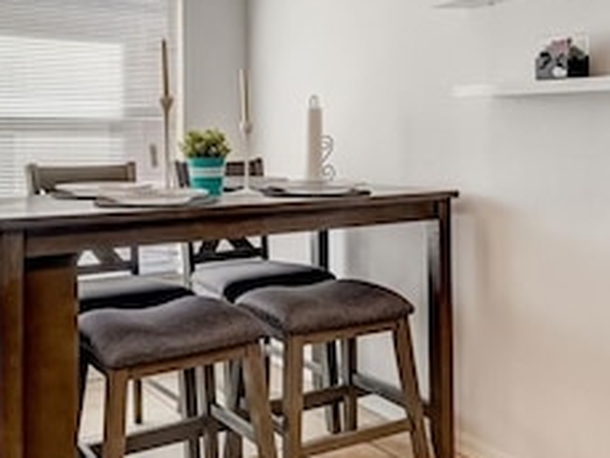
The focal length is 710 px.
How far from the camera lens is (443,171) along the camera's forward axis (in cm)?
269

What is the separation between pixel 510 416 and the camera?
2560 millimetres

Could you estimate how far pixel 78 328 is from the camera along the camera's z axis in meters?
1.87

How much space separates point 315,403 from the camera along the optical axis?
2.46 m

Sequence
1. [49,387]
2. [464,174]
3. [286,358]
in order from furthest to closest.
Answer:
[464,174], [286,358], [49,387]

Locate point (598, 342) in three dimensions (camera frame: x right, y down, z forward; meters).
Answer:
(0.84, 0.31, 2.26)

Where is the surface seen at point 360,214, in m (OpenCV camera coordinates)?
(0.16, -0.06, 2.32)

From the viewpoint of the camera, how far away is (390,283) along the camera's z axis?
9.84ft

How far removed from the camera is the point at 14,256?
166 centimetres

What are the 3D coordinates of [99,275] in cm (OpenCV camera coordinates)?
(-82, 17, 278)

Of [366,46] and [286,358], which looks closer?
[286,358]

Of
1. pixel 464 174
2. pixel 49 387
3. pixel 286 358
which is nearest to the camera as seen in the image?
pixel 49 387

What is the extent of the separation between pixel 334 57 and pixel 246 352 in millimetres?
1628

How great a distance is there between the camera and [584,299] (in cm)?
227

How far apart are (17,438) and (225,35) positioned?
8.23 feet

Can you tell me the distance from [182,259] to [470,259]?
1.26 m

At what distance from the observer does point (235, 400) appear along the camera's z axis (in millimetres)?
2501

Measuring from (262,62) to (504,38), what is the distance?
159 centimetres

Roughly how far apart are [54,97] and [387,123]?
154cm

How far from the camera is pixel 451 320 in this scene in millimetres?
2625

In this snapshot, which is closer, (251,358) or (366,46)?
(251,358)

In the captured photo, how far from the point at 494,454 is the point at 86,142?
2.15 metres
